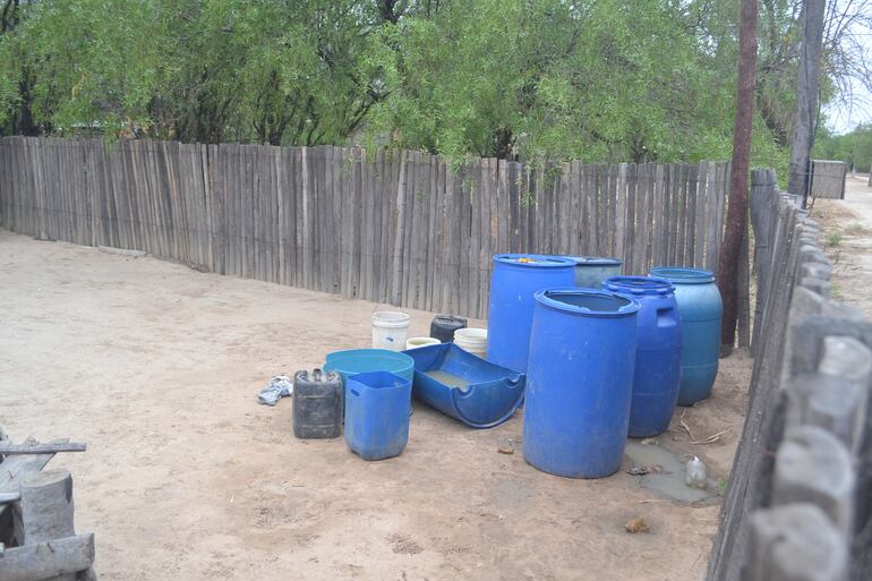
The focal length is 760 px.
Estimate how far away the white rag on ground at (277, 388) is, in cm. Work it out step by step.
Endpoints: (257, 401), (291, 380)
True span ≈ 31.4 cm
Span in pixels = sqrt((291 - 257)^2 + (401 - 380)^2) = 40 px
Depth = focal length * true span / span in pixels = 760 * 31.4 / 40 = 596.6 cm
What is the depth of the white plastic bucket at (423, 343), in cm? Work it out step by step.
Endpoints: (405, 347), (440, 340)
True span ≈ 30.8 cm
Span in pixels = sqrt((440 - 405)^2 + (347 - 340)^2) = 36 px
Depth = focal length * true span / span in pixels = 760 * 30.8 / 36 = 650.2 cm
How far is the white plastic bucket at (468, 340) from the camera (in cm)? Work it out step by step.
Endpoints: (453, 341), (487, 341)
True span ≈ 29.2 cm
Span in pixels = 487 - 453 = 34 px
Depth = focal length * true span / span in pixels = 760 * 29.2 / 34 = 652.7 cm
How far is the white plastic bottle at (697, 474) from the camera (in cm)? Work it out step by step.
Endpoints: (696, 455), (696, 488)
True span ≈ 19.9 cm
Span in pixels = 488 - 455 = 33 px
Depth = focal length * true span / span in pixels = 760 * 19.9 / 33 = 458.3 cm
